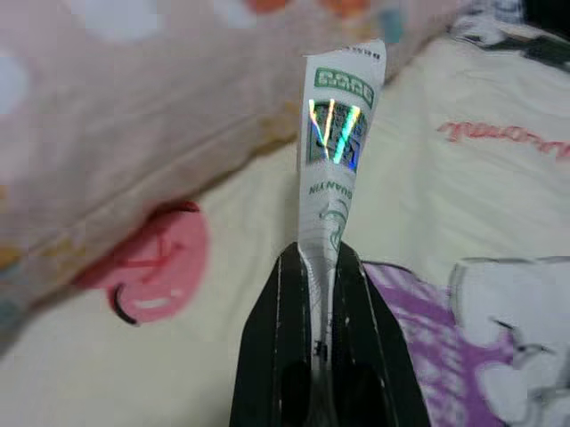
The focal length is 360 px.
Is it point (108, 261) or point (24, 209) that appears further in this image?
point (108, 261)

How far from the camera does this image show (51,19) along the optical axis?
0.14 meters

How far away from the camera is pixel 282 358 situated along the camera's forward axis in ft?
0.22

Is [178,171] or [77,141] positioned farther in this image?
[178,171]

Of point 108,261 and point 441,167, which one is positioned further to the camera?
point 441,167

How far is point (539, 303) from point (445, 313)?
5.4 centimetres

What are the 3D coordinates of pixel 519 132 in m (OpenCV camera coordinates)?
(0.190, -0.069, 0.304)

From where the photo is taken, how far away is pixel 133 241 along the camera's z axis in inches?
7.39

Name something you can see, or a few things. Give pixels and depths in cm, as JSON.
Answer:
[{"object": "small white tube", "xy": [337, 124], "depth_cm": 11.5}]

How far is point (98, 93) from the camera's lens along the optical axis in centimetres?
14.7

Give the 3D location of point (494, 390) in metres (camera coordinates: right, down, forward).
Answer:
(0.095, 0.080, 0.170)

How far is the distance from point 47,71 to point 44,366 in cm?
11.4

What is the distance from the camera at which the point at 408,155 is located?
10.75 inches

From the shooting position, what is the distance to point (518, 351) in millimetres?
181

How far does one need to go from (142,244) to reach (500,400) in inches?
7.26

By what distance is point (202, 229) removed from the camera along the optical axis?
0.20 metres

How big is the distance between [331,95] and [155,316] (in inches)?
4.79

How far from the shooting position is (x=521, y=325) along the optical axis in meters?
0.19
